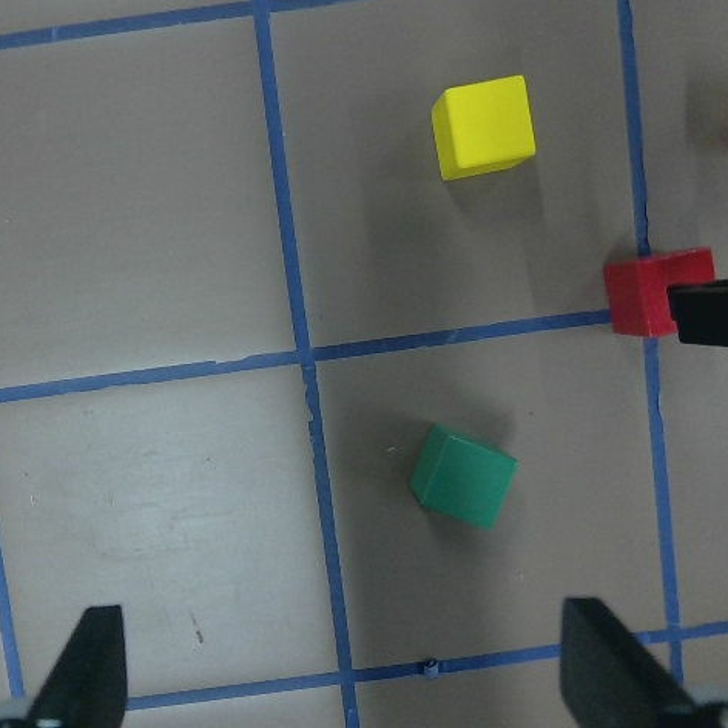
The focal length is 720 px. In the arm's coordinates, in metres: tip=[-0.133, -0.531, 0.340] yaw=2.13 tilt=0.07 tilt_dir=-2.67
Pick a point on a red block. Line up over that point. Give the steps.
Red block: at (648, 289)
Going straight down, the gripper lands at: (301, 422)
Offset right in the image ≈ 0.218 m
Offset up in the image ≈ 0.086 m
Image right, in the arm's axes = (cos(yaw), sin(yaw)) = (cos(2.13), sin(2.13)) = (-0.531, 0.848)
Image up, in the arm's axes = (-sin(yaw), cos(yaw)) = (-0.848, -0.531)
Move = offset right × image right + offset up × image up = 0.218 × (-0.531, 0.848) + 0.086 × (-0.848, -0.531) = (-0.189, 0.139) m
Goal = tip + move = (-0.133, -0.531) + (-0.189, 0.139) = (-0.322, -0.392) m
Distance to move = √((-0.189)² + 0.139²) = 0.235 m
Already lined up (within 0.02 m)? 0.235 ≥ 0.02, so no
